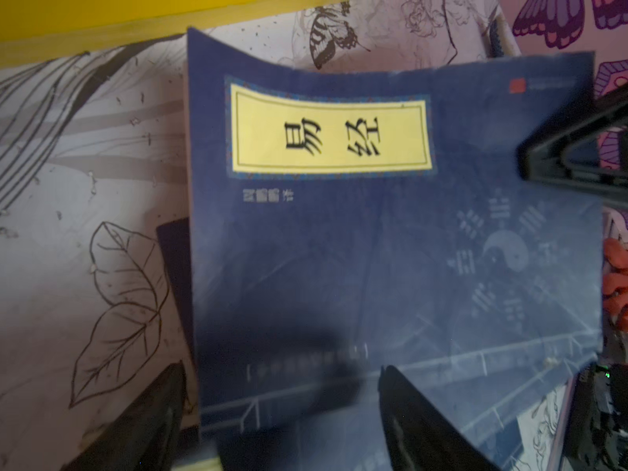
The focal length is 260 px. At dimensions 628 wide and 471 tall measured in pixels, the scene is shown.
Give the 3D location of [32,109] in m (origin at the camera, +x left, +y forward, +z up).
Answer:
(0.115, 0.093, 0.048)

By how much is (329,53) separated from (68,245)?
198 mm

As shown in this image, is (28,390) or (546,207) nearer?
(28,390)

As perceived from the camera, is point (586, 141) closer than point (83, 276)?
No

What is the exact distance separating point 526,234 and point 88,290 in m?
0.19

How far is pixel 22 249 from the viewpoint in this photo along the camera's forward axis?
86 millimetres

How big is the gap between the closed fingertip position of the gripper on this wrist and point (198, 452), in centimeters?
5.4

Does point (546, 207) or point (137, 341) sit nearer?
point (137, 341)

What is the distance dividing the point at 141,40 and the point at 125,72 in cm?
2.0

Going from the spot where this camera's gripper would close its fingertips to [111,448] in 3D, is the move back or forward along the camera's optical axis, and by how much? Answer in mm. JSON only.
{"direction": "back", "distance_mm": 40}

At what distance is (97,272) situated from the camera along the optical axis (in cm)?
9.9

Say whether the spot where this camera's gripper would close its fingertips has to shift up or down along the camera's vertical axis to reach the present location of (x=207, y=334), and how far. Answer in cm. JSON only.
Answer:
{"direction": "up", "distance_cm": 1.7}

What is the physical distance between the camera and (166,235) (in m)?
0.12

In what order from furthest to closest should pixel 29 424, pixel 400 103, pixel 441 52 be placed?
1. pixel 441 52
2. pixel 400 103
3. pixel 29 424

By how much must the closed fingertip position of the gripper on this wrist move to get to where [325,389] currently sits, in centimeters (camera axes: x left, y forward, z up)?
(-1.7, 1.1, -0.7)

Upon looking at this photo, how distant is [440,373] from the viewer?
4.95 inches

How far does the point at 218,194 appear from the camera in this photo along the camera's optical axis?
3.63 inches

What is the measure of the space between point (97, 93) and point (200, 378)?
0.12 metres

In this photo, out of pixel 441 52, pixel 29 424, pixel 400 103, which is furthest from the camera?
pixel 441 52

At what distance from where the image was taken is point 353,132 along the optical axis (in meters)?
0.12

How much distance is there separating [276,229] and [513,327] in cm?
11.4

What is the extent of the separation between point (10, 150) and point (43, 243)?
3.7cm

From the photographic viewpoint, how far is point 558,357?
138 mm

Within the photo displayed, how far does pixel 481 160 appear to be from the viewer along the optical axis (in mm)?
134

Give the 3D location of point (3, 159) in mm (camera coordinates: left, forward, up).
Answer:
(119, 86, 27)

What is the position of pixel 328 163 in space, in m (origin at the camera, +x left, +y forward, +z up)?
(-0.005, 0.115, 0.029)

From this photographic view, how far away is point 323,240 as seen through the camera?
112 mm
